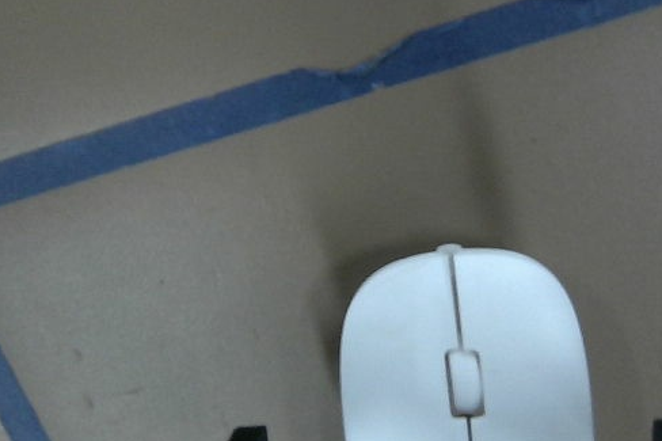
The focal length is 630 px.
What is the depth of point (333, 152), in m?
0.15
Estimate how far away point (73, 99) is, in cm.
14.4
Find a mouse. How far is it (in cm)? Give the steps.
Pixel: (465, 386)
Endpoints: (341, 389), (589, 389)
Size in pixels = 589 - 341 = 248 px
Physical size: about 5.6 cm
Distance = focal length * physical size / size in pixels = 630 * 5.6 / 248 = 14.2 cm
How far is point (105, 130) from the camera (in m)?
0.15
